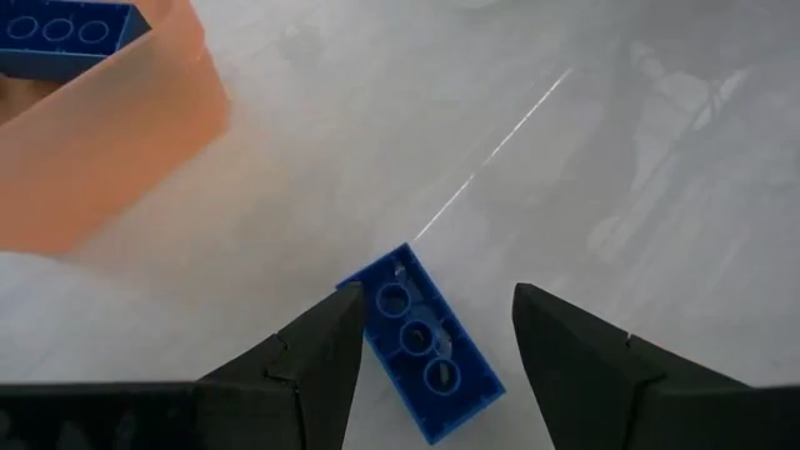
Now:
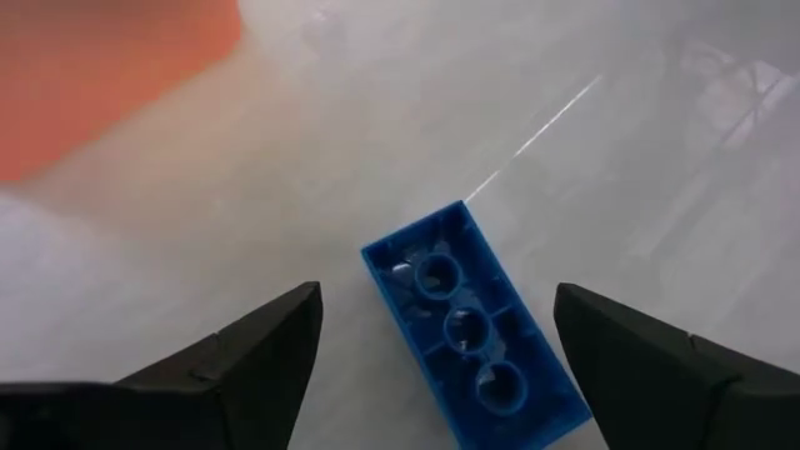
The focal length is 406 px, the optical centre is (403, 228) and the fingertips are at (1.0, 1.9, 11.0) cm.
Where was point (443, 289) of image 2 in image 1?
[400, 308]
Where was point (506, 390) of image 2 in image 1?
[446, 378]
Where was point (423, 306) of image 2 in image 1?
[385, 322]
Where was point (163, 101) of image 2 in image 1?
[173, 172]
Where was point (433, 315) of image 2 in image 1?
[392, 329]
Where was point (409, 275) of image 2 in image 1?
[372, 301]
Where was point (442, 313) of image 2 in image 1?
[398, 327]
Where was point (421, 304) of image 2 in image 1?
[384, 321]
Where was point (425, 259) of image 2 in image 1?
[383, 288]
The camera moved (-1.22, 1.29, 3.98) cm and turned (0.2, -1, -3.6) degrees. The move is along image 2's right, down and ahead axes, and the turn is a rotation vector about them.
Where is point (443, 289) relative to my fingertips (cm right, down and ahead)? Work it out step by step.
Same point in image 1: (400, 308)
Lens distortion: small
With the camera's turn undone = (400, 308) rotated by (-0.2, 1, 3.6) degrees = (402, 309)
Parallax in x = 402 - 443 = -41 px
Pixels from centre = 402 - 403 = -1 px
Depth = (focal length × move right - pixels from centre × move ahead) / parallax = (406 × (-1.22) - (-1) × 3.98) / (-41) = (-495.32 - (-3.98)) / (-41) = -491.34 / (-41) = 12.0 cm
Right of the camera = (x - centre x) × depth / focal length = (443 - 403) × 12.0 / 406 = 1.2 cm
Down from the camera = (y - centre y) × depth / focal length = (289 - 228) × 12.0 / 406 = 1.8 cm
Offset = (right, down, depth) - fingertips = (1.2, 1.8, 12.0) - (1.0, 1.9, 11.0) = (0.2, -0.1, 1.0) cm
Is that point where the fingertips would close? maybe
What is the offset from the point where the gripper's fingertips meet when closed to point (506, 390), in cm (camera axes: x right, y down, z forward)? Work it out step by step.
Same point in image 1: (446, 378)
Lens distortion: small
With the camera's turn undone = (446, 378) rotated by (-0.2, 1, 3.6) degrees = (444, 383)
Parallax in x = 444 - 506 = -62 px
Pixels from centre = 444 - 403 = 41 px
Depth = (focal length × move right - pixels from centre × move ahead) / parallax = (406 × (-1.22) - 41 × 3.98) / (-62) = (-495.32 - 163.18) / (-62) = -658.5 / (-62) = 10.6 cm
Right of the camera = (x - centre x) × depth / focal length = (506 - 403) × 10.6 / 406 = 2.7 cm
Down from the camera = (y - centre y) × depth / focal length = (390 - 228) × 10.6 / 406 = 4.2 cm
Offset = (right, down, depth) - fingertips = (2.7, 4.2, 10.6) - (1.0, 1.9, 11.0) = (1.7, 2.3, -0.4) cm
Is that point where the fingertips would close? no
